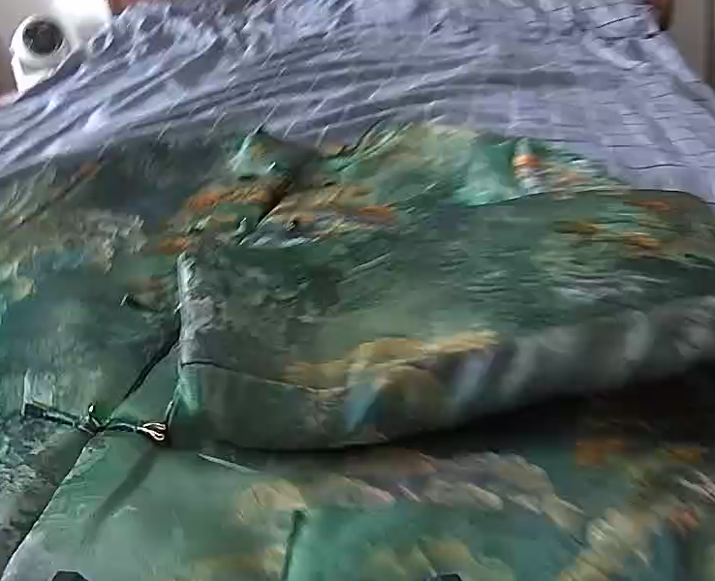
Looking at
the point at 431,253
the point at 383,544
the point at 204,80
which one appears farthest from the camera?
the point at 204,80

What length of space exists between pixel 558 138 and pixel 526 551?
0.506 meters

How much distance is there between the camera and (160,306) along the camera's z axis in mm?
318

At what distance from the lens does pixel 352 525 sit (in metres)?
0.179

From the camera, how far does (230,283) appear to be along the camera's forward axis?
0.923 ft

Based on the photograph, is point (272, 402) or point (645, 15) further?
point (645, 15)

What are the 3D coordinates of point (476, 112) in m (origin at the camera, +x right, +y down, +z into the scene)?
(0.146, -0.216, 0.688)

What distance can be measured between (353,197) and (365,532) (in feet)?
0.907

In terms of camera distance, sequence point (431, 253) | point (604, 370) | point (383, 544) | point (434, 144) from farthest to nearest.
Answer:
point (434, 144) > point (431, 253) > point (604, 370) > point (383, 544)

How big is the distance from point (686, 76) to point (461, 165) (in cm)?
82.0

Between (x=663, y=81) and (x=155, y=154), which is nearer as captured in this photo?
(x=155, y=154)

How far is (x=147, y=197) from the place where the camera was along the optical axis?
46.7cm

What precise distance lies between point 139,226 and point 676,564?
1.301ft

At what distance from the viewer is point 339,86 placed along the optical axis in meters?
0.842

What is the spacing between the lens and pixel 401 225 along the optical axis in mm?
345

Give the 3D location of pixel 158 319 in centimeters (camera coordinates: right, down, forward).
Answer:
(-10.6, 1.4, 30.7)

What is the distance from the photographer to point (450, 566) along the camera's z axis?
0.161m

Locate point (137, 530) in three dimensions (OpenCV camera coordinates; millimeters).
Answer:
(-76, 82, 184)

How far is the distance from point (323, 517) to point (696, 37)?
6.805 ft

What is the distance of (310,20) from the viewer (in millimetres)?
1415

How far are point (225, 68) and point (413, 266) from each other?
95.2 cm

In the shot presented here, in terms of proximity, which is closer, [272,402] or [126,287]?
[272,402]

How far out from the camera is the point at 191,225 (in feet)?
1.351
